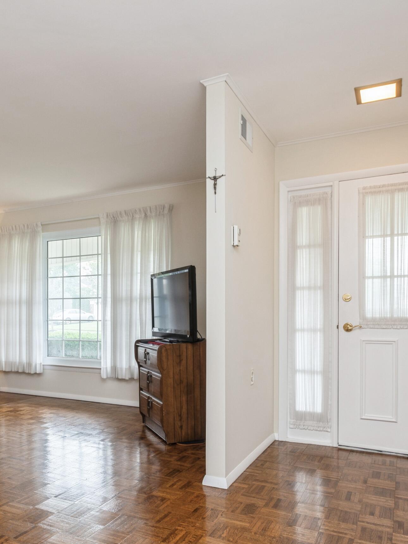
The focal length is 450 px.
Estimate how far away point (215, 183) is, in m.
2.639
